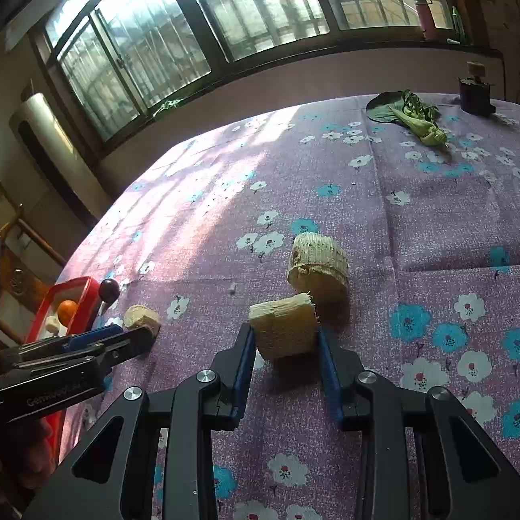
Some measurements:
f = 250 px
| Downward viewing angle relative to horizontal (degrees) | 42 |
